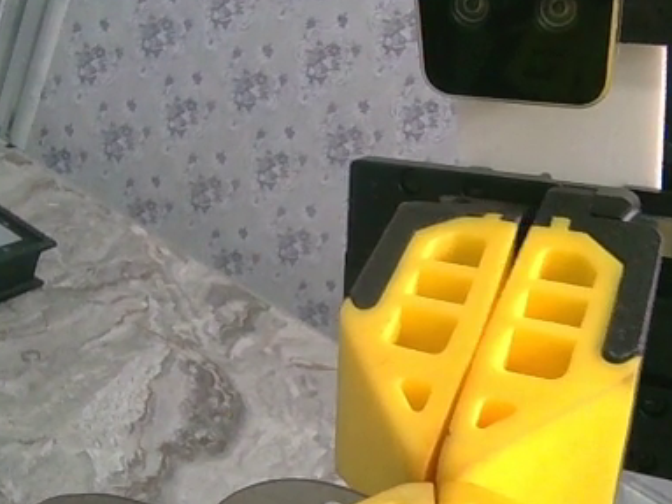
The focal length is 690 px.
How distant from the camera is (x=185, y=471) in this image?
48.7cm

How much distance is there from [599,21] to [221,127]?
671mm

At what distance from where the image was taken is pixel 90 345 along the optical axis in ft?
1.83

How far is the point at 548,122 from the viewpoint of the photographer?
158 millimetres

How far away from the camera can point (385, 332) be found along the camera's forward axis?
0.12 metres

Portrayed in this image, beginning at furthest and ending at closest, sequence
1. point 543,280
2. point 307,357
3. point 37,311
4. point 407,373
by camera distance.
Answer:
point 307,357
point 37,311
point 543,280
point 407,373

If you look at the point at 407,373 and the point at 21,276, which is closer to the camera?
the point at 407,373

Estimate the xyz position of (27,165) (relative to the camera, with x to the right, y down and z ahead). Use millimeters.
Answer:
(-313, -88, 749)

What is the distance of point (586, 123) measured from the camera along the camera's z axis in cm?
15.3

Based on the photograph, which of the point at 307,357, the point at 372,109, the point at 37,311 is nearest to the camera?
the point at 37,311

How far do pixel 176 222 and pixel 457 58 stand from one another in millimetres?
704

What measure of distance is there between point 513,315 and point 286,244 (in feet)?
2.23

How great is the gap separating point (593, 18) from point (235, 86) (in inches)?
25.78

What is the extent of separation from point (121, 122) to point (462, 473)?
783 mm

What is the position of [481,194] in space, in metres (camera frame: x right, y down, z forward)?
(0.034, -0.013, 0.158)

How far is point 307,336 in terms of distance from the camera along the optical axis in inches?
27.60

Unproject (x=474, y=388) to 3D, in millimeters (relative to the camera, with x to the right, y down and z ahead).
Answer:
(21, 21, 103)

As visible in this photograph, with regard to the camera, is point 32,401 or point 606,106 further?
point 32,401

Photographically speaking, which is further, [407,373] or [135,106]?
[135,106]

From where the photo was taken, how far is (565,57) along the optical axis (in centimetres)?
14.2

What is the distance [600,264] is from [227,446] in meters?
0.45

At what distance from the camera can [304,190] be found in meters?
0.77

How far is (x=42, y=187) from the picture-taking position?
0.72 metres
